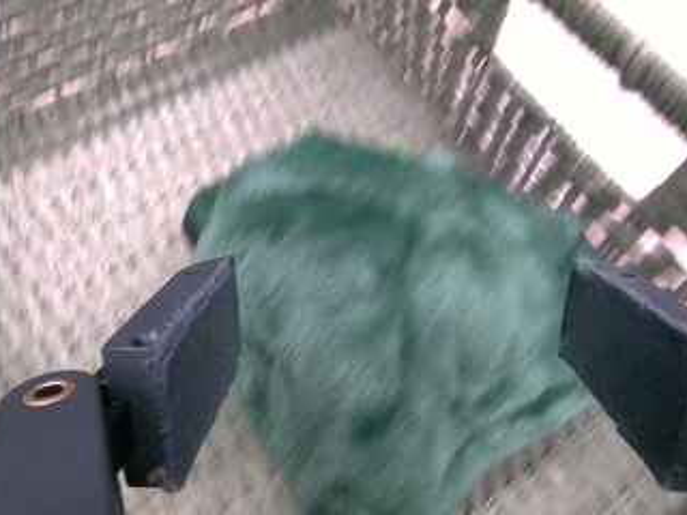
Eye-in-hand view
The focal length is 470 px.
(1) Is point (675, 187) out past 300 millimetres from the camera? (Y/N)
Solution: N
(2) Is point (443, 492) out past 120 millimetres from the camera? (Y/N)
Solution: Y
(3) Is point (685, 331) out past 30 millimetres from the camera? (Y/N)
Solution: Y
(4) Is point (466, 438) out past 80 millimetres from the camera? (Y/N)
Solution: Y
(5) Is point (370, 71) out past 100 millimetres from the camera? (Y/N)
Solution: Y
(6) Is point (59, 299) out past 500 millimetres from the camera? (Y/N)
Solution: N
